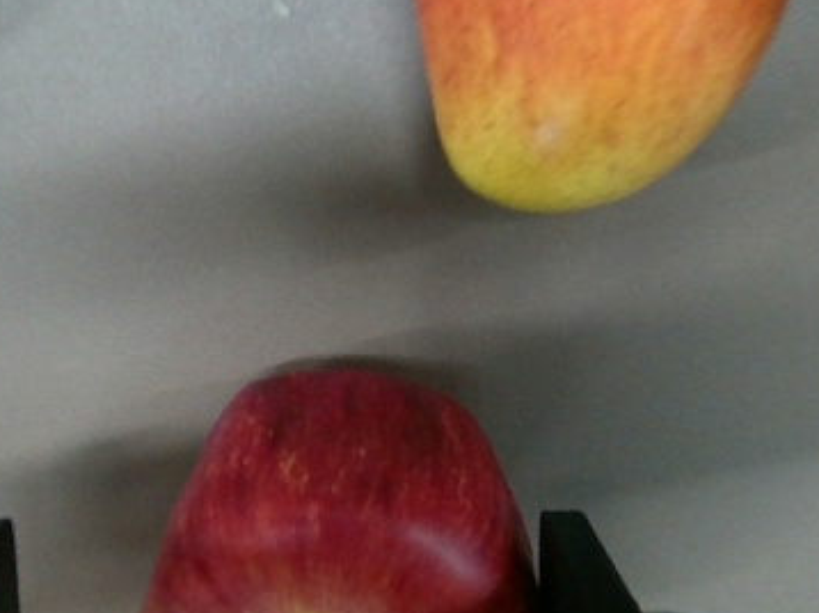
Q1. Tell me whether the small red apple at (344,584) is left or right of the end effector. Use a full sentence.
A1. The small red apple at (344,584) lies to the gripper's right.

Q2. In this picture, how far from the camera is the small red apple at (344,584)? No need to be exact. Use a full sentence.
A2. Along the camera's viewing axis, the small red apple at (344,584) is 13 centimetres out.

